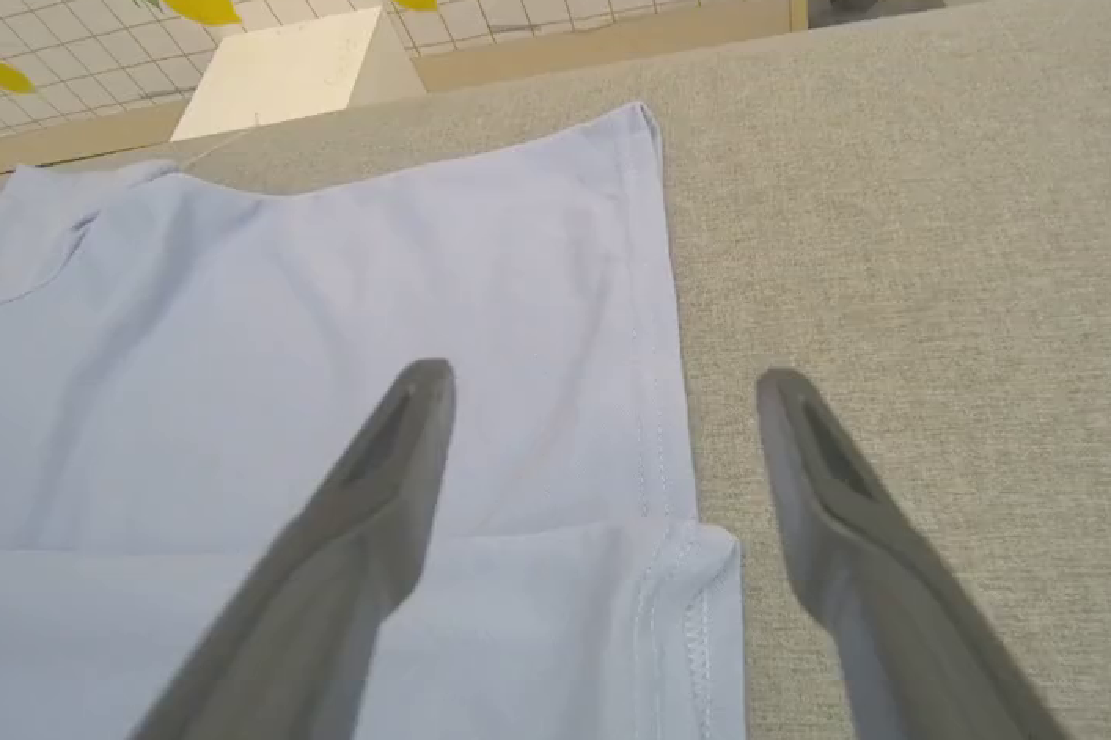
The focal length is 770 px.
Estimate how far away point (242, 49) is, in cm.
86.1
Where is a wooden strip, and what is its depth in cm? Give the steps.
Location: (670, 22)
Edge pixels: (422, 75), (785, 11)
Span in the image = sqrt((785 - 422)^2 + (75 - 11)^2) = 369 px
True span ≈ 40.8 cm
Distance from the camera = focal length * true span / span in the image = 770 * 40.8 / 369 = 85.1 cm
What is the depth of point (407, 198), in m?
0.335
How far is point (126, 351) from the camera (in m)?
0.327
